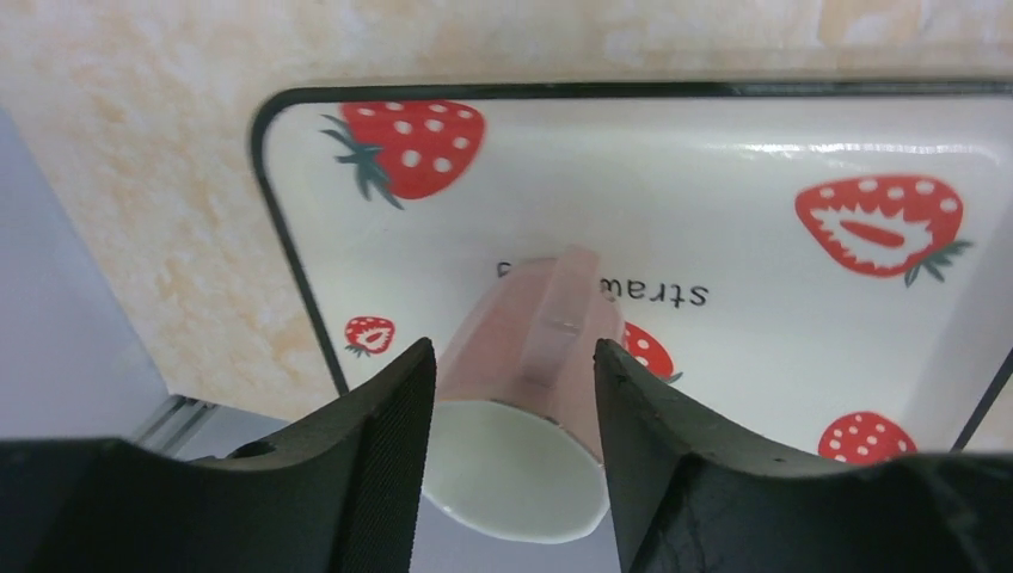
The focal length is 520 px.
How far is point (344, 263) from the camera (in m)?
0.305
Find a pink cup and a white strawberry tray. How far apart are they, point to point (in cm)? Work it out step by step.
Pink cup: at (515, 474), depth ~ 19.8 cm
White strawberry tray: at (792, 220), depth ~ 21.7 cm
Offset across the image ~ 15.4 cm
Depth offset = 21.7 - 19.8 = 1.9 cm
Total distance = sqrt(offset across the image**2 + depth offset**2) = sqrt(15.4**2 + 1.9**2) = 15.5 cm
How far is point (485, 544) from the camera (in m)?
0.386
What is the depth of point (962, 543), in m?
0.032
